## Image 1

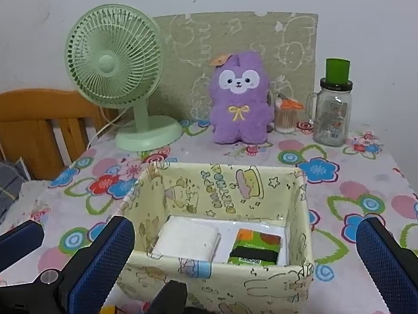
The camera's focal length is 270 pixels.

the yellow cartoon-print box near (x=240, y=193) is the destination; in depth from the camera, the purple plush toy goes closer
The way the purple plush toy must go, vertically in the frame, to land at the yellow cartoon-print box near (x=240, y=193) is down.
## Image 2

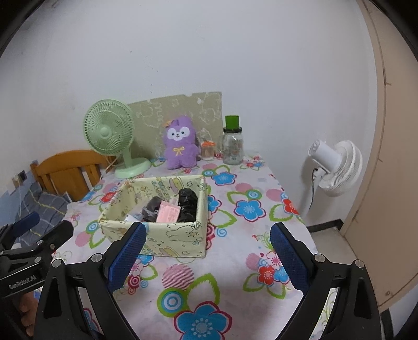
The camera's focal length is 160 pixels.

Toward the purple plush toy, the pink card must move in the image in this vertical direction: up.
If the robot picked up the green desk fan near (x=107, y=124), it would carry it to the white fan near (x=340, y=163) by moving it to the right in the frame.
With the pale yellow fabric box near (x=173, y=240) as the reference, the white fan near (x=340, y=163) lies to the right in the picture.
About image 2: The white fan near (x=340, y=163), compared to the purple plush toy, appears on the right side in the image.
